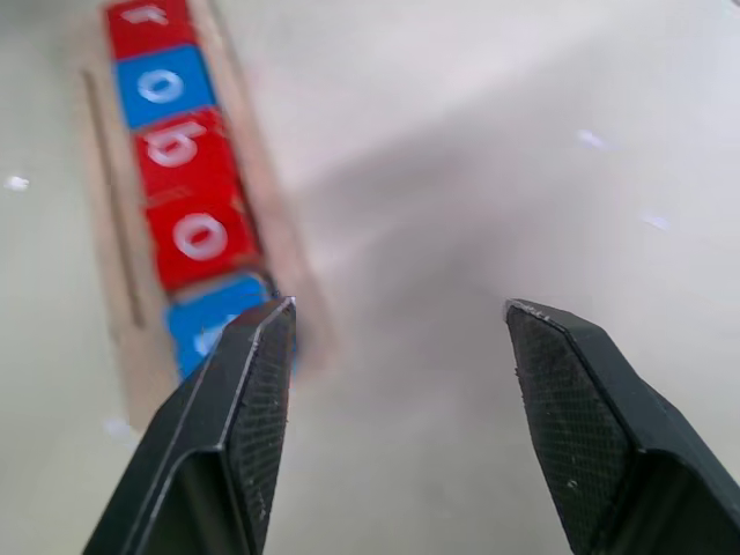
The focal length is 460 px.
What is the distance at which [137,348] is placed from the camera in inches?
5.59

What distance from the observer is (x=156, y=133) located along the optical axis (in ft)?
0.519

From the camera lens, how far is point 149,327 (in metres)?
0.142

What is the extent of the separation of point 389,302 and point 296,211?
46mm

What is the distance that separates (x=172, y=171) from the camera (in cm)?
15.3

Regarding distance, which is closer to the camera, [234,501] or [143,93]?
[234,501]

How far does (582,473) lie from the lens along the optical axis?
0.226 feet

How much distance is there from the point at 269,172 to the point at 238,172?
0.040 feet

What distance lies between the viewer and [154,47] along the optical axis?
0.563 feet

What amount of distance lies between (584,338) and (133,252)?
13.8cm

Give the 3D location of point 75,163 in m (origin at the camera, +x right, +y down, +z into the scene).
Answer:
(-0.105, -0.042, 0.165)

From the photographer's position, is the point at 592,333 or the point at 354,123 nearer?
the point at 592,333

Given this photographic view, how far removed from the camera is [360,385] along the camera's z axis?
0.447ft

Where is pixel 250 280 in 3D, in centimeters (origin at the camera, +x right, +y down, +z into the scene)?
(-3.5, 0.1, 13.9)

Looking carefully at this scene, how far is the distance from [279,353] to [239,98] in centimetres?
12.8

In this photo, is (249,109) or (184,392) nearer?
(184,392)

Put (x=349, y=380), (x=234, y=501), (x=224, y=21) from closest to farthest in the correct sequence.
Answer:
(x=234, y=501), (x=349, y=380), (x=224, y=21)

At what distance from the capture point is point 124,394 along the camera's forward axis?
139 millimetres

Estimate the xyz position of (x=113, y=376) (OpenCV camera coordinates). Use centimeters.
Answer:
(-7.8, 3.1, 14.1)

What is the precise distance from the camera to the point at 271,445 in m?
0.075

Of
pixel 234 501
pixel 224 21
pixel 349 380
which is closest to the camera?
pixel 234 501

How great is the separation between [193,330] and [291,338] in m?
0.049

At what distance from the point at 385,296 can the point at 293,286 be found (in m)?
0.030
